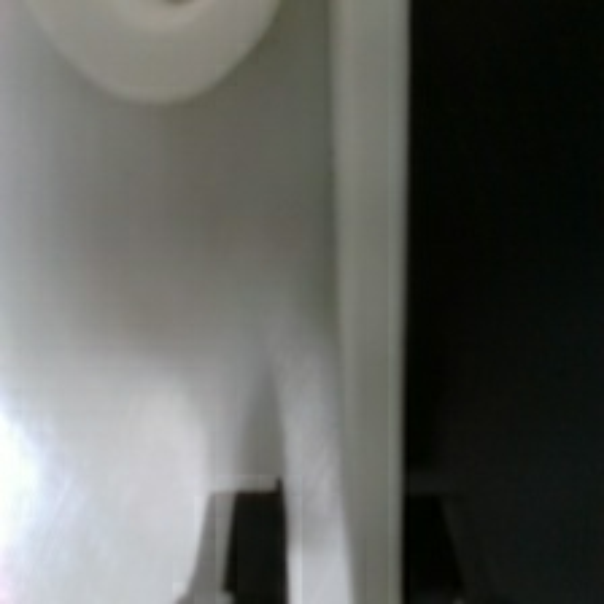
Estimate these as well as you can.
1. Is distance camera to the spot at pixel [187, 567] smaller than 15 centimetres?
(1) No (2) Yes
(2) Yes
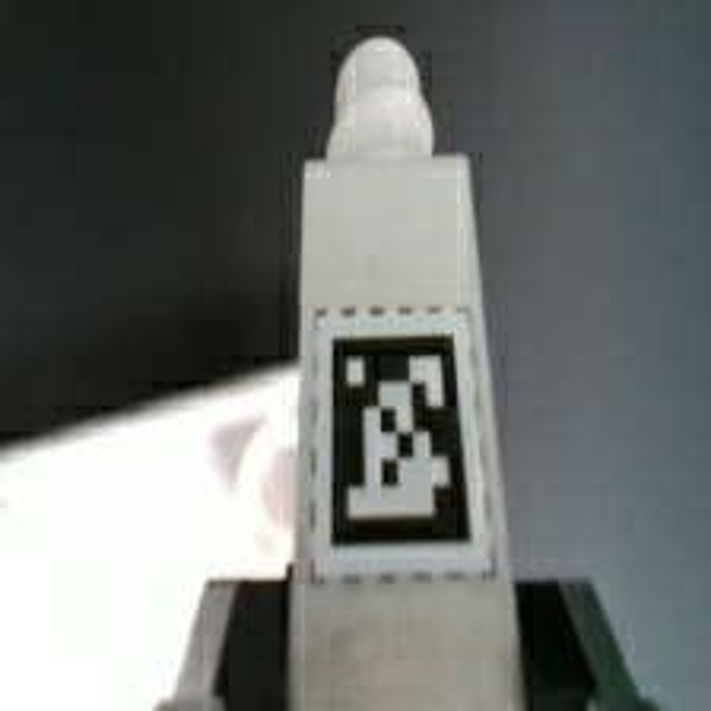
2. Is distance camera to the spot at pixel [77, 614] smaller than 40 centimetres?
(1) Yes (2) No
(1) Yes
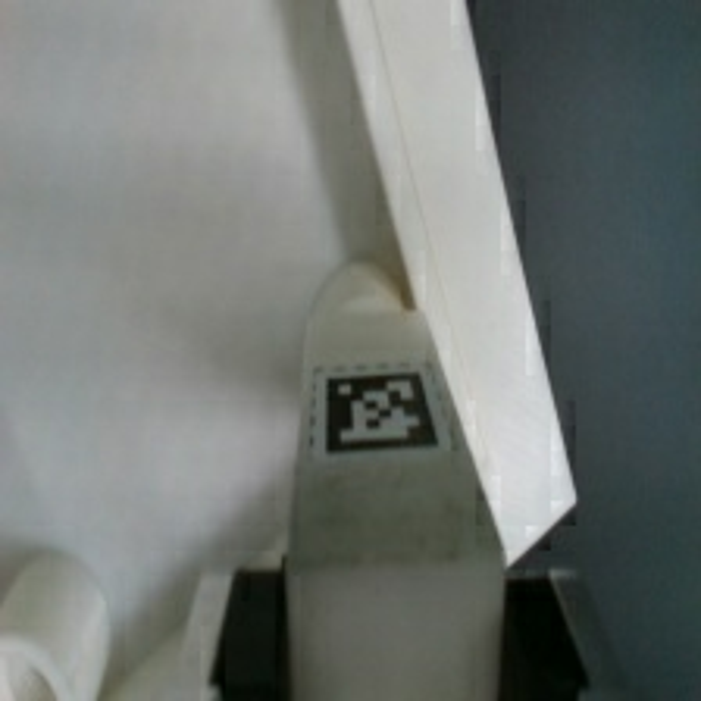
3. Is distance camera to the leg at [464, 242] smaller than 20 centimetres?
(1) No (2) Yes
(2) Yes
